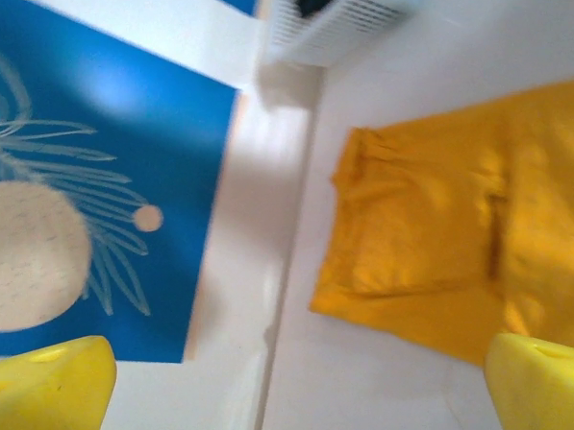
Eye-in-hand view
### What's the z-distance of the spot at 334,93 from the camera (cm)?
58.9 cm

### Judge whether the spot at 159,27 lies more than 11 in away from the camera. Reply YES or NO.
YES

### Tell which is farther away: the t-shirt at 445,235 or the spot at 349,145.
the spot at 349,145

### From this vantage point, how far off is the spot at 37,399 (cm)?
6.9 cm

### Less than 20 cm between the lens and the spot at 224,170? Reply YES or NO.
NO

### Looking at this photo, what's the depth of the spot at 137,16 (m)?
0.515 m

